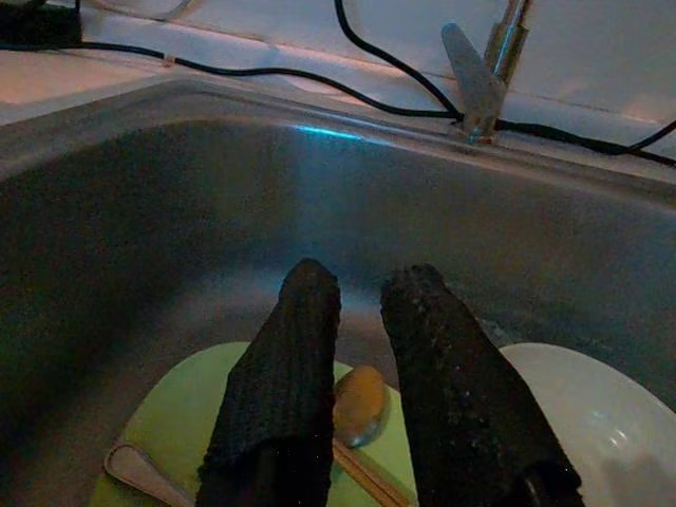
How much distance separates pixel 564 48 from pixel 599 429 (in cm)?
30.7

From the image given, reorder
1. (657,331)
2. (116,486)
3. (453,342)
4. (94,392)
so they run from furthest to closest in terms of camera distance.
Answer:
(657,331) > (94,392) > (116,486) > (453,342)

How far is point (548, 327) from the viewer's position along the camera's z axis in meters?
0.363

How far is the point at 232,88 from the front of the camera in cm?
36.4

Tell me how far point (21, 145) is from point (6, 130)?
0.070 feet

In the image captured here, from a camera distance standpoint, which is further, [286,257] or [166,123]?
[286,257]

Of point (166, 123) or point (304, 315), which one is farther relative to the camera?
point (166, 123)

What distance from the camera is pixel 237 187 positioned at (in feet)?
1.110

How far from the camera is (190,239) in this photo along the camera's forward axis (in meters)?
0.333

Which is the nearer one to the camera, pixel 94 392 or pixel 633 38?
pixel 94 392

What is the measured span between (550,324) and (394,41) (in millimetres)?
285

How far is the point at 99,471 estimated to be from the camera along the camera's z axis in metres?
0.239

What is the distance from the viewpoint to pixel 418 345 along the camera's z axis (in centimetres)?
7.7

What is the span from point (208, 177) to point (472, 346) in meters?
0.291

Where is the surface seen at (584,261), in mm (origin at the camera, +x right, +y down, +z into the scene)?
(197, 10, 333)

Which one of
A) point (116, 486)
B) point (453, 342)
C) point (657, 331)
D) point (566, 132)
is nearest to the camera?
point (453, 342)

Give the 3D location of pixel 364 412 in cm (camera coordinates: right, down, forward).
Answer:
(1.9, 11.3, 28.9)

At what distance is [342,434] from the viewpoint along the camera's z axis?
277 mm

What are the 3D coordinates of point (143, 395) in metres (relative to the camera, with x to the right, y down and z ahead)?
(-0.130, 0.098, 0.280)

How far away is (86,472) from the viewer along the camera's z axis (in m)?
0.237

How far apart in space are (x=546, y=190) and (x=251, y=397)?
1.044 feet

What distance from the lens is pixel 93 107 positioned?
279 millimetres

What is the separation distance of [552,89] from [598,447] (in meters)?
0.296
